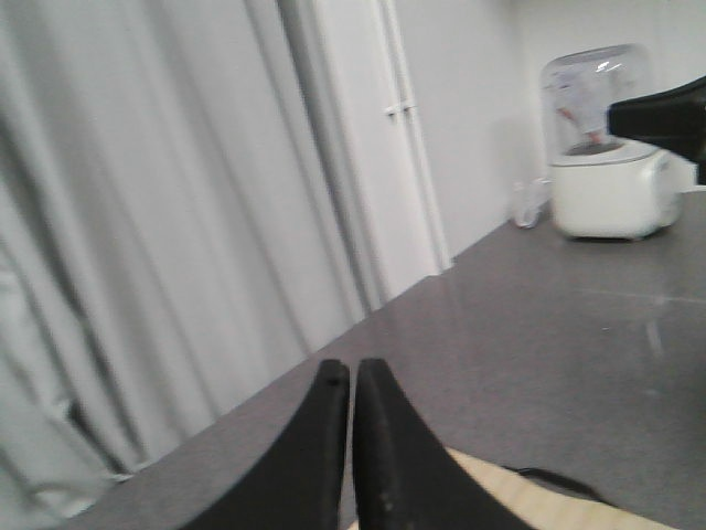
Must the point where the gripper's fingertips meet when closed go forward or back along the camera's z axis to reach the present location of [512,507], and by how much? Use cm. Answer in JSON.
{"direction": "forward", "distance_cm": 38.7}

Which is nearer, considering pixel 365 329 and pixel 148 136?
pixel 148 136

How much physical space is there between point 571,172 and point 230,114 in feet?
2.26

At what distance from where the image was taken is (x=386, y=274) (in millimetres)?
1057

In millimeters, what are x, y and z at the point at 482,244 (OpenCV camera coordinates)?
(296, 4, 1249)

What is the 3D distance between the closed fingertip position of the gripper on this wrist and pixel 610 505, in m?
0.49

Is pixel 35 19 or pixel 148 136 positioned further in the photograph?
pixel 148 136

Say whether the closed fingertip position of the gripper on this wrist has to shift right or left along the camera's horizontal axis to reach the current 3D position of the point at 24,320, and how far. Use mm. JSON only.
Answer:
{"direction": "left", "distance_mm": 354}

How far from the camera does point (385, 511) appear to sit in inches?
2.57

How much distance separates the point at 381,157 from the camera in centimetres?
102.7

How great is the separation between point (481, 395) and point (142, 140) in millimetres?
551

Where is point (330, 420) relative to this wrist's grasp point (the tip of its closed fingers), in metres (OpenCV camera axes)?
(-0.003, -0.005, -0.030)

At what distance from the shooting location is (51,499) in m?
0.64

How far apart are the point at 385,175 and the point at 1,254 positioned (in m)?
0.65

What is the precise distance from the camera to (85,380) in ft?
2.11

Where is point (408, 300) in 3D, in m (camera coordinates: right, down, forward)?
(0.105, 0.111, 1.035)

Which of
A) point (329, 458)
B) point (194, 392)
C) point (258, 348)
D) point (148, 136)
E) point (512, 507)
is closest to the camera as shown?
point (329, 458)

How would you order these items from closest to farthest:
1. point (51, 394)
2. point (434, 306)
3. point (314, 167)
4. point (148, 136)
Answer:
point (51, 394), point (148, 136), point (314, 167), point (434, 306)

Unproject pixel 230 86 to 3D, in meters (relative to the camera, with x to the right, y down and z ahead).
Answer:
(-0.181, -0.228, 0.797)

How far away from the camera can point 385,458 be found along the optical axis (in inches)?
3.04

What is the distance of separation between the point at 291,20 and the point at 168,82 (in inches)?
10.53

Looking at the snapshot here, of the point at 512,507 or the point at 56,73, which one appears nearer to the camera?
the point at 512,507

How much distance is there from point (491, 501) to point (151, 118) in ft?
2.42

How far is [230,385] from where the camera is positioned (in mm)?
820

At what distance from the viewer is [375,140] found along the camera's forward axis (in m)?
1.02

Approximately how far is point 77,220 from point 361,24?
59.9 centimetres

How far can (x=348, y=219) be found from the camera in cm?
98.7
